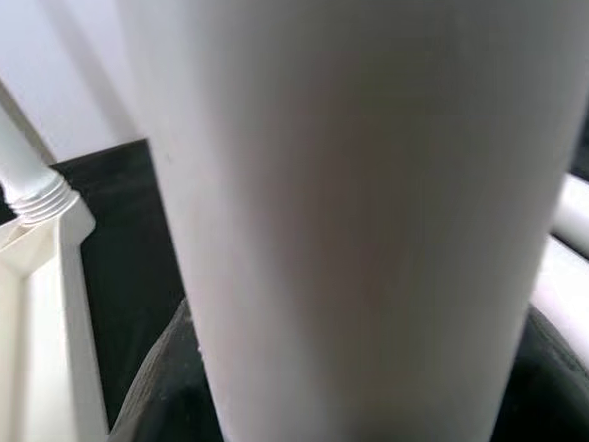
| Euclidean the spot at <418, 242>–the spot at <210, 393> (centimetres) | 4.0 |
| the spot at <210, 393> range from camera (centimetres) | 6.3 |
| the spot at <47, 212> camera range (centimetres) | 36.3 |
